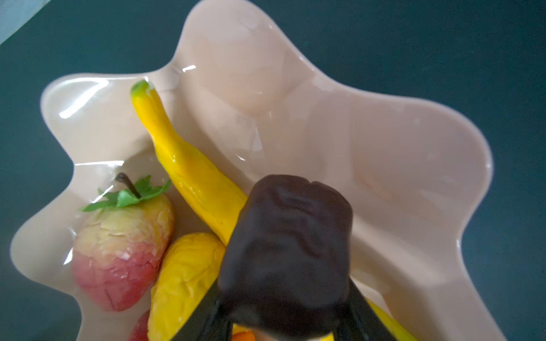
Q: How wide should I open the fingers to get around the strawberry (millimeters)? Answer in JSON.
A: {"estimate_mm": 48}
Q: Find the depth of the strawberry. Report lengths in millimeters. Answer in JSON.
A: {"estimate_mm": 104}
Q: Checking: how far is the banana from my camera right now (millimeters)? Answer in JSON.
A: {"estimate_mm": 108}
